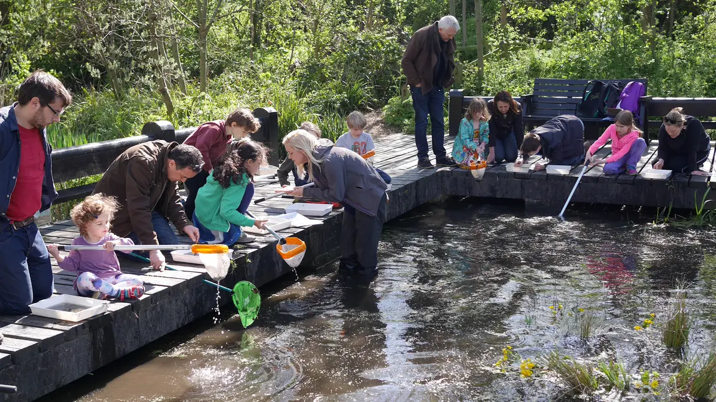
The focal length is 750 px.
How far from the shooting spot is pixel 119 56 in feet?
44.8

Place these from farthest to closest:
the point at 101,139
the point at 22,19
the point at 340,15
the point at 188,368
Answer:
the point at 340,15 > the point at 22,19 > the point at 101,139 > the point at 188,368

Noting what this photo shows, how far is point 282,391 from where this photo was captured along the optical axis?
13.6ft

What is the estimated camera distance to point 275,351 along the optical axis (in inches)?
185

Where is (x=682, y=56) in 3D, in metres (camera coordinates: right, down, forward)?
(5.88, -2.62, 13.61)

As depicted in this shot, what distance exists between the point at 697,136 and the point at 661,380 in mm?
4428

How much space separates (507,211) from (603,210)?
106 cm

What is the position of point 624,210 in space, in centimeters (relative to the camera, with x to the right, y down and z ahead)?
(300, 11, 845)

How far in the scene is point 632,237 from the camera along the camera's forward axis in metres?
7.27

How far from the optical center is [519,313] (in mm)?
5203

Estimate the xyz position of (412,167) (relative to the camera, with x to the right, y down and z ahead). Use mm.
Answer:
(666, -408, 9188)

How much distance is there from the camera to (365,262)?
6.17 meters

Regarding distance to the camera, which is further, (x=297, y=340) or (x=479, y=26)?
(x=479, y=26)

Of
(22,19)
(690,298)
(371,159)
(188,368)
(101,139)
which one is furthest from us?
(22,19)

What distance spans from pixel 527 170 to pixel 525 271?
2808 mm

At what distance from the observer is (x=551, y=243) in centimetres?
707

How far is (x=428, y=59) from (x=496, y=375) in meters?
5.08

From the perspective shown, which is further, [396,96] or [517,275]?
[396,96]

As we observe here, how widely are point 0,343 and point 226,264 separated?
60.3 inches

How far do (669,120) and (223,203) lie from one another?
4.80 metres

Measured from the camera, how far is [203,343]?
491cm

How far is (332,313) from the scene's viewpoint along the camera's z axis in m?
5.38

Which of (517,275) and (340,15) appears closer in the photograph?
(517,275)
